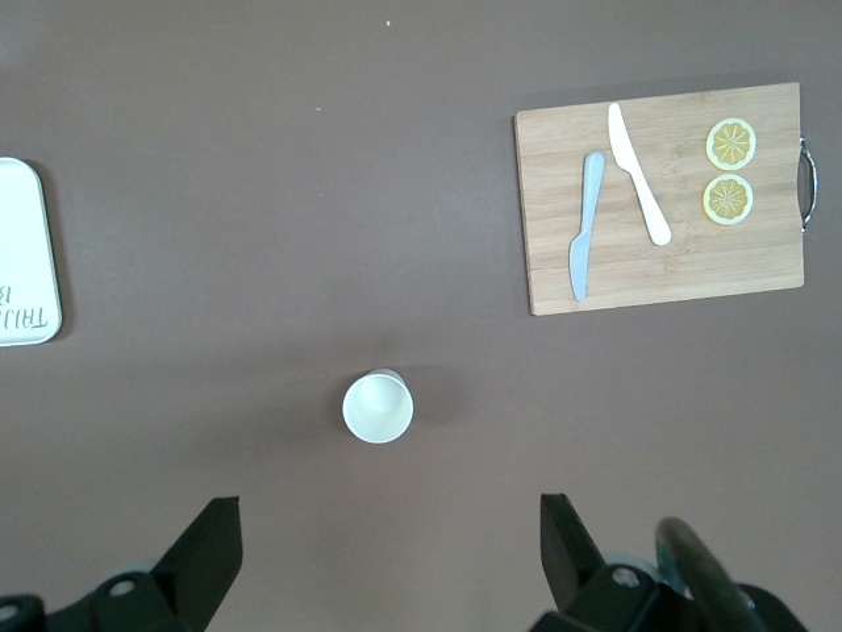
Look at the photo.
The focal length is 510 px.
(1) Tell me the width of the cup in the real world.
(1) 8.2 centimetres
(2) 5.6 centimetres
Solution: (1) 8.2 centimetres
